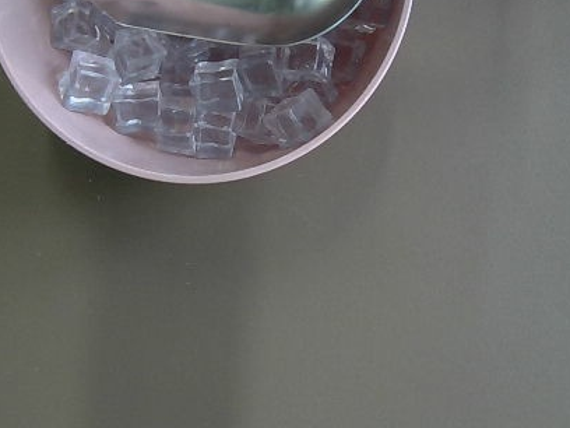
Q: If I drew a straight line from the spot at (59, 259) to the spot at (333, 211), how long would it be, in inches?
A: 6.6 inches.
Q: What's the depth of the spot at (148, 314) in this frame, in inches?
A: 15.4 inches.
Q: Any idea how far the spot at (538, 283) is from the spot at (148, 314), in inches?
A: 9.1 inches.
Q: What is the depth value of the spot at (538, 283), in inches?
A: 14.8 inches.
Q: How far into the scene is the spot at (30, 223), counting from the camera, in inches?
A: 15.6 inches.
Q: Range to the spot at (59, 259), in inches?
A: 15.5 inches.
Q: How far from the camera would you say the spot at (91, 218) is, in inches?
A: 15.5 inches.
